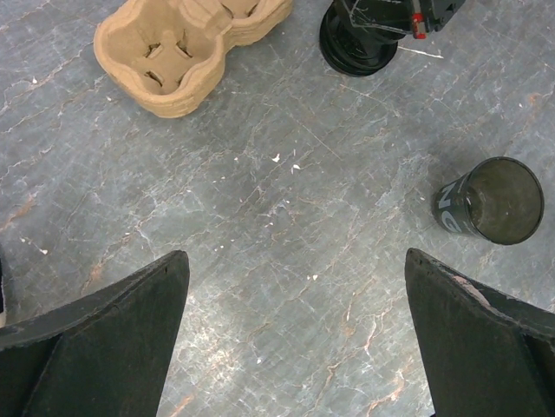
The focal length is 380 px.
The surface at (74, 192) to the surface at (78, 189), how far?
0.005 m
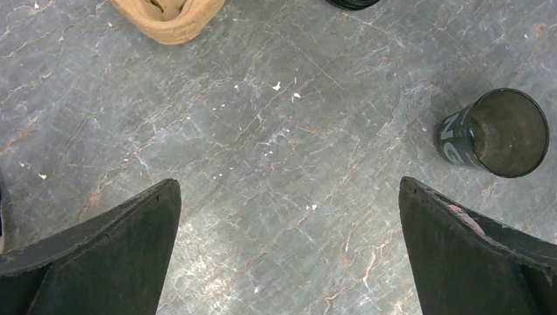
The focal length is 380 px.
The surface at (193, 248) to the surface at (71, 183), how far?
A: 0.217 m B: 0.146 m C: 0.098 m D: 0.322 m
B
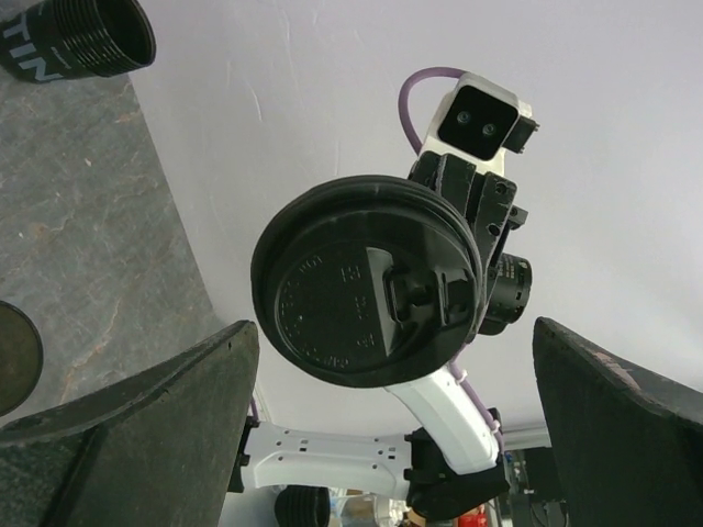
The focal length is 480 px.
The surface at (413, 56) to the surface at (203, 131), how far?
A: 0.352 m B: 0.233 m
A
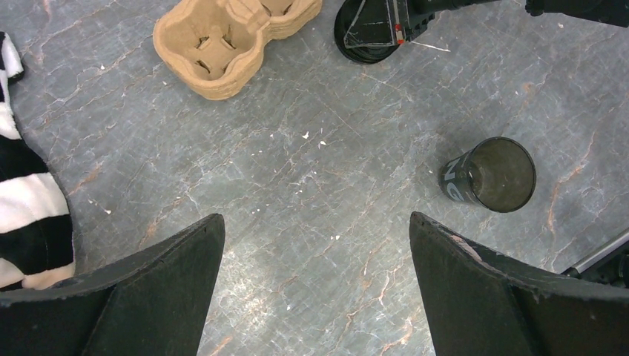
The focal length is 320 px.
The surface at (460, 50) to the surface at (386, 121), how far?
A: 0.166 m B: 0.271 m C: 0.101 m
A
